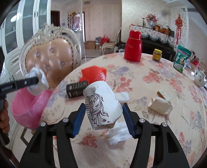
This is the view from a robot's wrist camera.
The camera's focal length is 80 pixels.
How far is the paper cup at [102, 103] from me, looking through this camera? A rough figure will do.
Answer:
Approximately 10 cm
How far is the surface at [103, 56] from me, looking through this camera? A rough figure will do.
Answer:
Approximately 62 cm
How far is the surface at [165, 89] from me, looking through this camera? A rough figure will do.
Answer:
Approximately 31 cm
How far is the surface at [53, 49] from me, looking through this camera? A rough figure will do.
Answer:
Approximately 44 cm
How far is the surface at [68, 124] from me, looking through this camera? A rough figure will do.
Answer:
Approximately 7 cm
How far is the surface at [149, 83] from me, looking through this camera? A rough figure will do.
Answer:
Approximately 35 cm
